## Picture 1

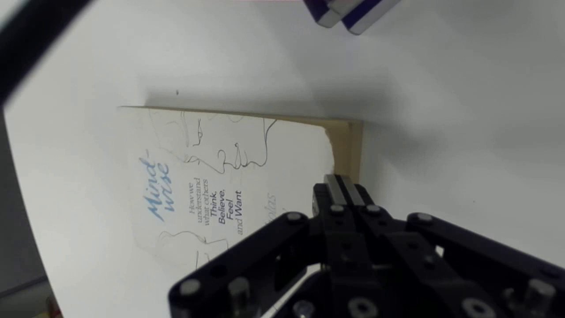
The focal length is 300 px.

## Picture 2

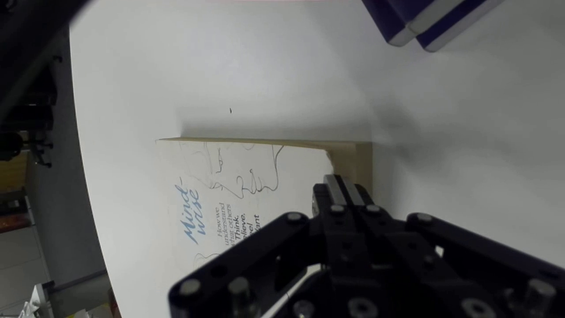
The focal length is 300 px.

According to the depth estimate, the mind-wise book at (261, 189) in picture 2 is 0.24 m from the camera.
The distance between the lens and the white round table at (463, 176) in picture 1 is 0.17 m.
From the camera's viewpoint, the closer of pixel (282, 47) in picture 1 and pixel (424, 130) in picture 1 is pixel (424, 130) in picture 1.
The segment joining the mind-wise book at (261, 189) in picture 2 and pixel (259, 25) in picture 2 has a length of 0.13 m.
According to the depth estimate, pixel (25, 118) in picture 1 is 0.50 m from the camera.
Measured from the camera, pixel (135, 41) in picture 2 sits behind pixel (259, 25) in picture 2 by 0.15 m.
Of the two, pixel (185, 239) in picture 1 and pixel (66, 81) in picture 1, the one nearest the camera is pixel (185, 239) in picture 1.
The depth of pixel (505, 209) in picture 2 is 0.15 m.
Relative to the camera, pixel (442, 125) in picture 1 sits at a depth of 0.17 m.
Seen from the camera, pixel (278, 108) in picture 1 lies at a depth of 0.23 m.
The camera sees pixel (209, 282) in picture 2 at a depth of 0.09 m.
